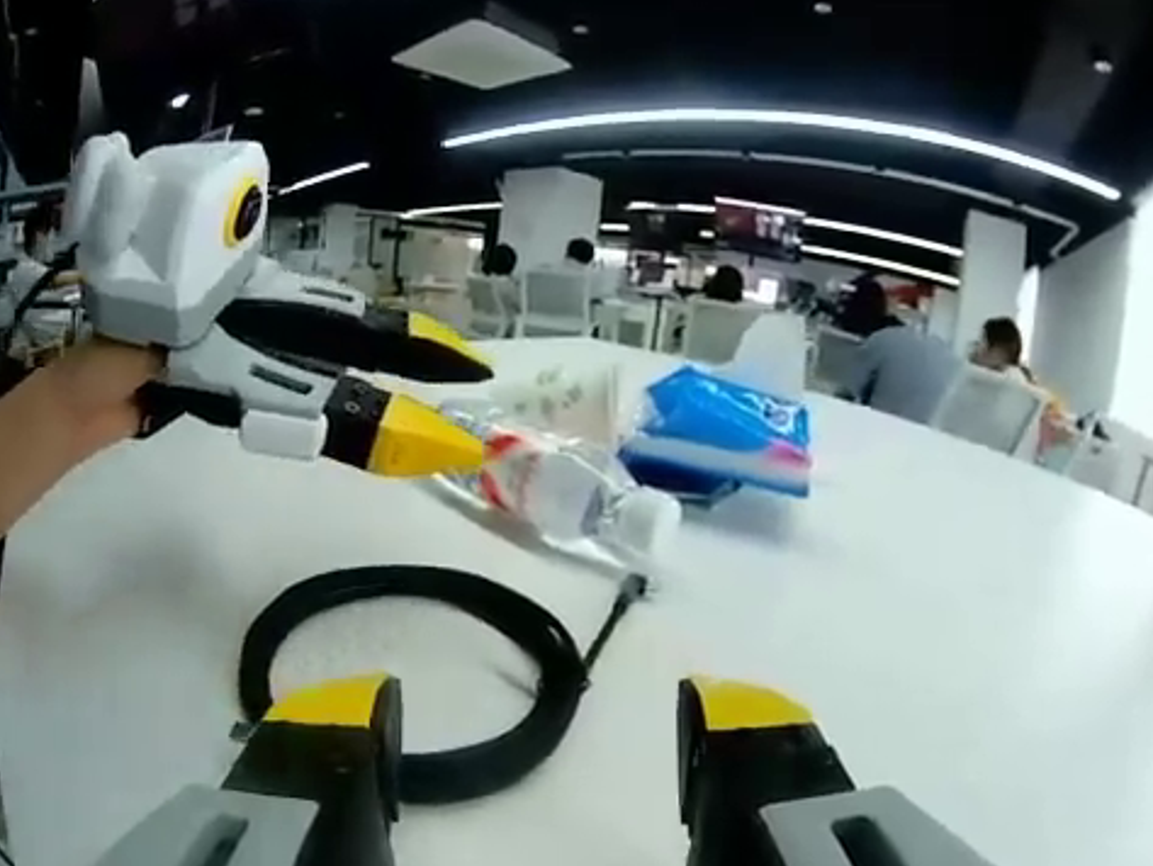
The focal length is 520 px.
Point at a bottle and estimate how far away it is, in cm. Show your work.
Position in the image: (555, 482)
Edges: (536, 529), (570, 441)
Span in the image = √((570 - 536)² + (529 - 441)²) = 94 px
Actual span ≈ 5.3 cm
Distance from the camera = focal length × actual span / span in the image = 520 × 5.3 / 94 = 29.3 cm
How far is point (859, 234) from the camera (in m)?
4.11
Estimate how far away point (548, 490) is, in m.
0.28
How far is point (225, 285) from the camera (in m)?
0.17
